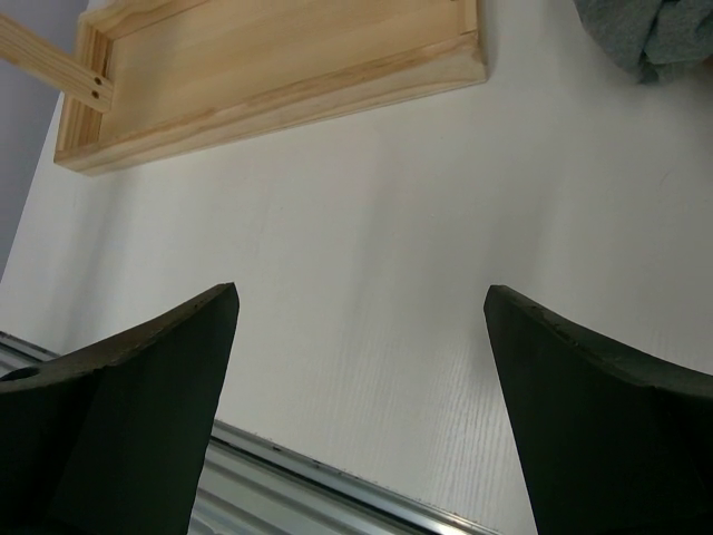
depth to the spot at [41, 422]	6 centimeters
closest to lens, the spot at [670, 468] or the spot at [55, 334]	the spot at [670, 468]
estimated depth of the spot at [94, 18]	60 centimeters
